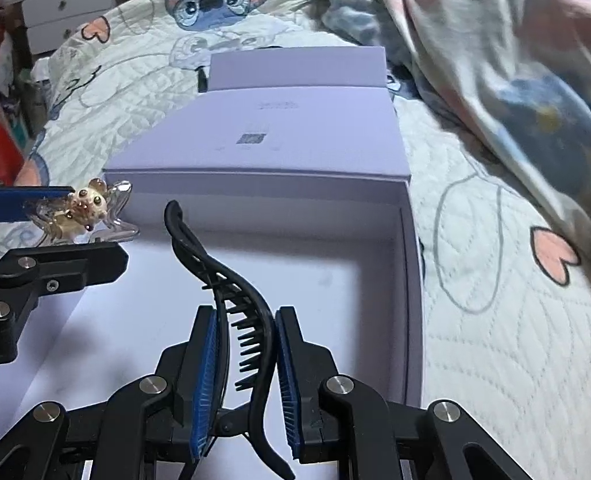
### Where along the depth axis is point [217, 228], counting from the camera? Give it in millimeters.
It's about 258mm away.

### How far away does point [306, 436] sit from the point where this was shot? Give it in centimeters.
Maybe 6.9cm.

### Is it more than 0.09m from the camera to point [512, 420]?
Yes

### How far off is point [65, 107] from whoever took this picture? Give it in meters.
0.377m or so.

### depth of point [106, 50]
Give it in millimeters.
That's 493mm.

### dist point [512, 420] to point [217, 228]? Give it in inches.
The distance is about 9.3in.

